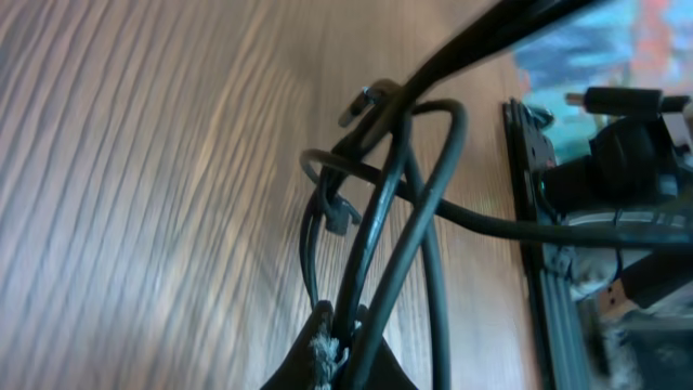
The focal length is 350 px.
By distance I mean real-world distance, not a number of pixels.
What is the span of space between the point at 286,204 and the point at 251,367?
11.2 cm

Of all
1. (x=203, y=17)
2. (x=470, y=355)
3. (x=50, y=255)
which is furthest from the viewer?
(x=470, y=355)

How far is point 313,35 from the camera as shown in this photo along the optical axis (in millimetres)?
344

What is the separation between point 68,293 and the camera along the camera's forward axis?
0.179 metres

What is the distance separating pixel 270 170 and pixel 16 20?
0.567 feet

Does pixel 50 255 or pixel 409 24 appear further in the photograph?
pixel 409 24

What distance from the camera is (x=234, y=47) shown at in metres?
0.288

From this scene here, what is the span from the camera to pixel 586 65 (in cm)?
94.3

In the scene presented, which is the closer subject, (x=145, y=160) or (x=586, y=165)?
(x=145, y=160)

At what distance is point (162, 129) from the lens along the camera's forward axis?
0.766 feet

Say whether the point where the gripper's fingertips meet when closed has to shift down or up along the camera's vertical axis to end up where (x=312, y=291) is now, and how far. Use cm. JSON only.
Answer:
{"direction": "down", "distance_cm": 3.4}

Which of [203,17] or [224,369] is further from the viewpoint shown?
[203,17]

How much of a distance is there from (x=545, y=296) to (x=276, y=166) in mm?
324

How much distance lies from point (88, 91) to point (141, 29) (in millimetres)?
64

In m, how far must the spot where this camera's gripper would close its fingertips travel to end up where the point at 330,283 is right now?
0.172

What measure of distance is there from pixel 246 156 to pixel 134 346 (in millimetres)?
138

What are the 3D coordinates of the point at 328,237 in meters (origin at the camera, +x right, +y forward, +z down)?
(-0.015, 0.277, 0.033)

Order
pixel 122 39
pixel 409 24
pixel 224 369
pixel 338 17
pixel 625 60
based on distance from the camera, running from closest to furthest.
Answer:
pixel 224 369 → pixel 122 39 → pixel 338 17 → pixel 409 24 → pixel 625 60

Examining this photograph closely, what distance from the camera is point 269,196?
0.260 metres

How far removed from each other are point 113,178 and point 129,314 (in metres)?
0.080

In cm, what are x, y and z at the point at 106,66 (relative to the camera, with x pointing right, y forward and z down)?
(-15.7, 22.7, -8.4)

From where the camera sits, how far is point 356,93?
35.0 centimetres

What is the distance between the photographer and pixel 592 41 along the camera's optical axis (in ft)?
2.888

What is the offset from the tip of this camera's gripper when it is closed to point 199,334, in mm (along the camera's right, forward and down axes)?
(-86, 110, 48)

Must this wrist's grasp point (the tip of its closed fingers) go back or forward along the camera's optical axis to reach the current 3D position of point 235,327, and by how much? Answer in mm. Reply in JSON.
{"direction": "forward", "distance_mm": 122}

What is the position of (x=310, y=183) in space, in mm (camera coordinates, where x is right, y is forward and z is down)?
(-30, 284, -10)

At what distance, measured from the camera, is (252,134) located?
0.270 m
